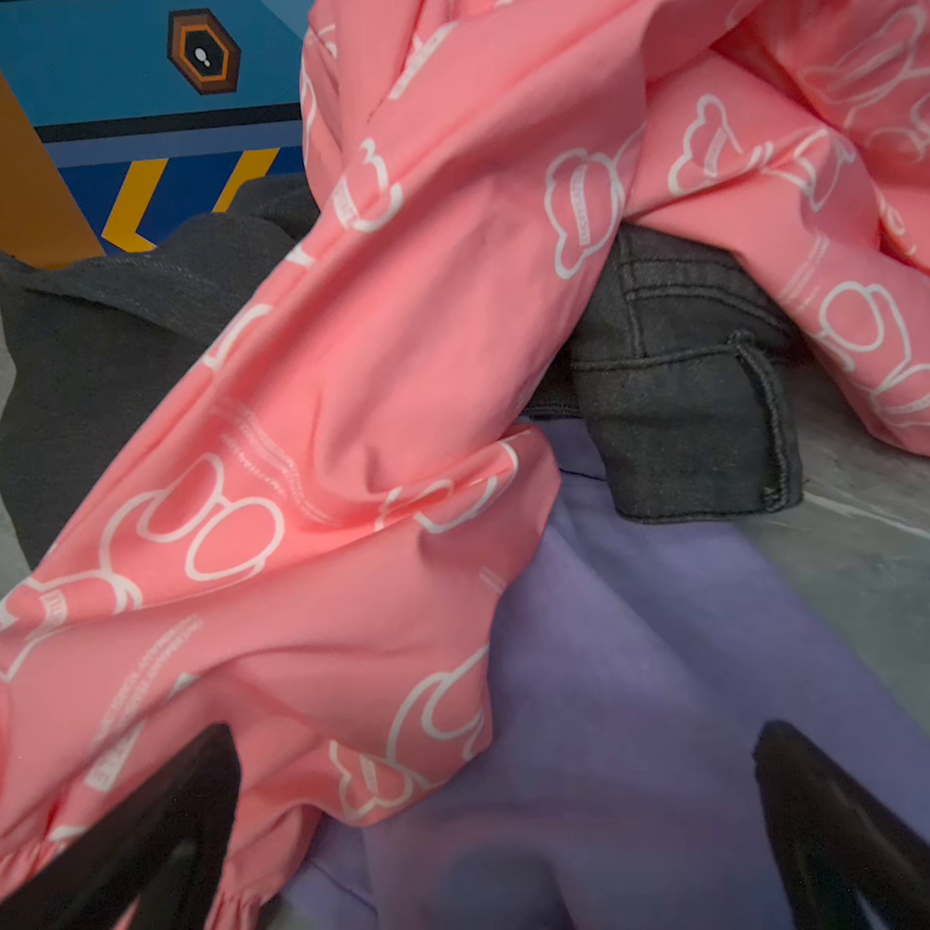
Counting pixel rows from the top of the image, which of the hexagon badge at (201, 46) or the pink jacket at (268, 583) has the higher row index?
the pink jacket
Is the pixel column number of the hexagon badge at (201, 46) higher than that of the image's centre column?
no
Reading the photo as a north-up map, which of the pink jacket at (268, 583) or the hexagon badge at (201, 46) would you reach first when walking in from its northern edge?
the hexagon badge
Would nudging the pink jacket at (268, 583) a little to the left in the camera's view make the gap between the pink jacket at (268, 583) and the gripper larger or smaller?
larger
